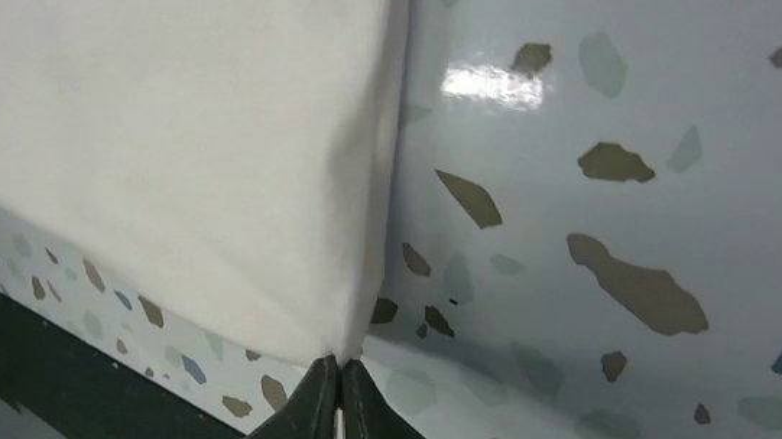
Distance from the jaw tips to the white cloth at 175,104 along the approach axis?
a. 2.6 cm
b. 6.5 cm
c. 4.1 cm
b
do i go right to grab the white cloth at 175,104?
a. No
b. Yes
a
